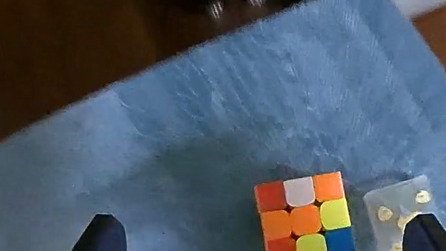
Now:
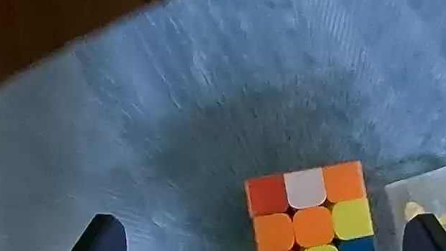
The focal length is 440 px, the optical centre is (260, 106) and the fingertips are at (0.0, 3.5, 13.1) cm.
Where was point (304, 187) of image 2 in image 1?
[299, 191]
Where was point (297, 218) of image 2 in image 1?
[293, 214]
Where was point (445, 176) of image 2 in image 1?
[410, 186]
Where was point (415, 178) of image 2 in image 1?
[386, 188]
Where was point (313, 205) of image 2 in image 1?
[305, 204]
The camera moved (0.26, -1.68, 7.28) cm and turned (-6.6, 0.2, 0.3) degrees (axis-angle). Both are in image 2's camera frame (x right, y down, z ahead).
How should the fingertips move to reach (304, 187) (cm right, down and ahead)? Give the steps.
Same point in image 1: (299, 191)
Lens distortion: small
With the camera's turn undone = (299, 191) rotated by (6.6, -0.2, -0.3) degrees = (297, 139)
Disparity in y = 139 - 187 = -48 px
Pixels from centre = 139 - 106 = 33 px
Depth = (focal length * move down - pixels from centre * move ahead) / disparity = (440 * (-1.68) - 33 * 7.28) / (-48) = (-739.2 - 240.24) / (-48) = -979.44 / (-48) = 20.4 cm
Right of the camera = (x - centre x) * depth / focal length = (304 - 260) * 20.4 / 440 = 2.0 cm
Down from the camera = (y - centre y) * depth / focal length = (187 - 106) * 20.4 / 440 = 3.8 cm
From the fingertips = (right, down, depth) - fingertips = (2.0, 3.8, 20.4) - (0.0, 3.5, 13.1) = (2.0, 0.3, 7.3) cm
Between the fingers? no
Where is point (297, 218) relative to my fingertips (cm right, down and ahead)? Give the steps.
Same point in image 1: (293, 214)
Lens distortion: small
With the camera's turn undone = (293, 214) rotated by (6.6, -0.2, -0.3) degrees = (291, 161)
Disparity in y = 161 - 218 = -57 px
Pixels from centre = 161 - 106 = 55 px
Depth = (focal length * move down - pixels from centre * move ahead) / disparity = (440 * (-1.68) - 55 * 7.28) / (-57) = (-739.2 - 400.4) / (-57) = -1139.6 / (-57) = 20.0 cm
Right of the camera = (x - centre x) * depth / focal length = (297 - 260) * 20.0 / 440 = 1.7 cm
Down from the camera = (y - centre y) * depth / focal length = (218 - 106) * 20.0 / 440 = 5.1 cm
From the fingertips = (right, down, depth) - fingertips = (1.7, 5.1, 20.0) - (0.0, 3.5, 13.1) = (1.7, 1.6, 6.9) cm
Between the fingers? no
